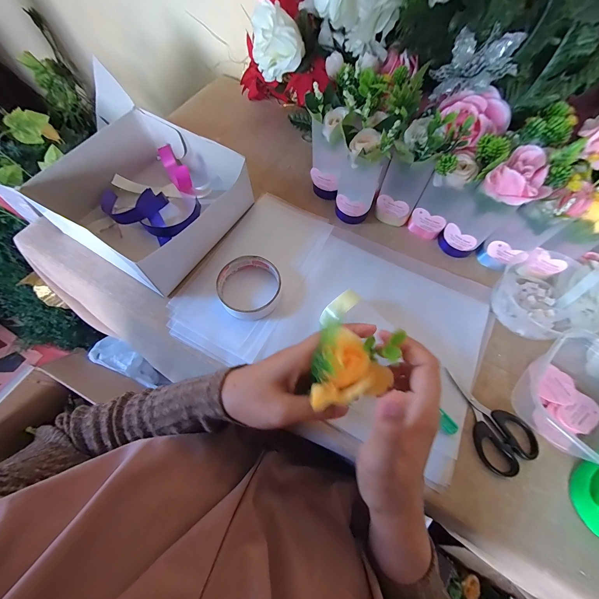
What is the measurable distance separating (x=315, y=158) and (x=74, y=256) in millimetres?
362

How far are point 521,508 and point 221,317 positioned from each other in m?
0.379

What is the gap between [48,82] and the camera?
98.4 cm

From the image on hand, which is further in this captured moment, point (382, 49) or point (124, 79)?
point (124, 79)

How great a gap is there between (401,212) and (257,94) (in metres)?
0.386

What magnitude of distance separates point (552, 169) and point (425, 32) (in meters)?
0.203

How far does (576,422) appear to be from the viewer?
0.314m

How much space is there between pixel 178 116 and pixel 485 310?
0.610 m

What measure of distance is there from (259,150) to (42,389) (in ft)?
2.494

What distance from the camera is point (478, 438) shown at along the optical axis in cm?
31.2

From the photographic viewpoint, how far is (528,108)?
1.076ft

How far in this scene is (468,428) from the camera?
316 millimetres

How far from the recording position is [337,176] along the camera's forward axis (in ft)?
1.355

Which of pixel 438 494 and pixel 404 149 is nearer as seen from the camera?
pixel 438 494

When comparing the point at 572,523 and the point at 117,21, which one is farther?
the point at 117,21

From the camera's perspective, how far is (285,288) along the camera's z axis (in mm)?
385

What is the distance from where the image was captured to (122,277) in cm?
38.8

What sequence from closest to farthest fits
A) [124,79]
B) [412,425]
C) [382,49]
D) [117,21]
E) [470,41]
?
[412,425], [470,41], [382,49], [117,21], [124,79]

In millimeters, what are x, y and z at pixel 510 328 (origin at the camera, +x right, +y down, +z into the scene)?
(267, 37, 364)

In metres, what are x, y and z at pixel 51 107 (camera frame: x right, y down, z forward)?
(-0.958, -0.742, 1.112)

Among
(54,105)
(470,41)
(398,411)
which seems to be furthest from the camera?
(54,105)

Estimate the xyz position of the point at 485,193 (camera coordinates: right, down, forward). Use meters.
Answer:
(0.211, -0.121, 0.327)

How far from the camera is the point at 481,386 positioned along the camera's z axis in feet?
1.109
